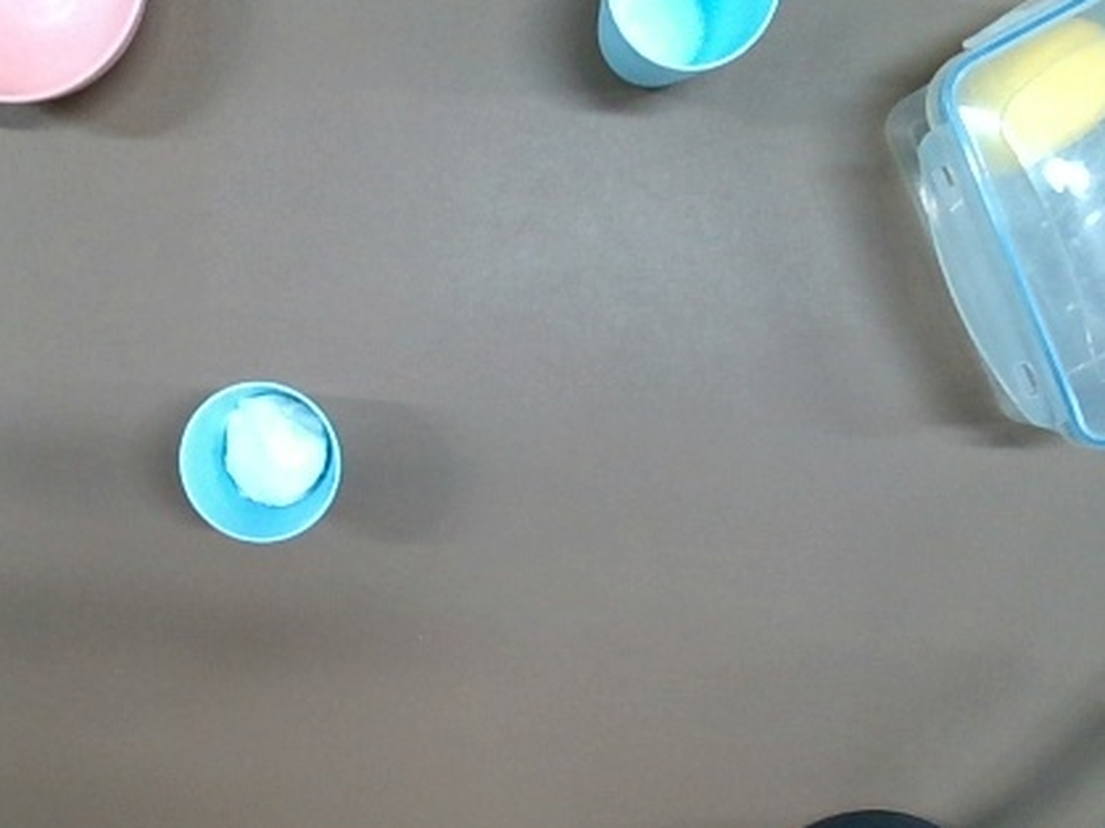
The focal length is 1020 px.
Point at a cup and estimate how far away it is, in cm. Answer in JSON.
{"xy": [225, 504], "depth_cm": 54.4}
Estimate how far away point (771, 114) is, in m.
0.529
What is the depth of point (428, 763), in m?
0.603
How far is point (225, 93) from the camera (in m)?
0.528
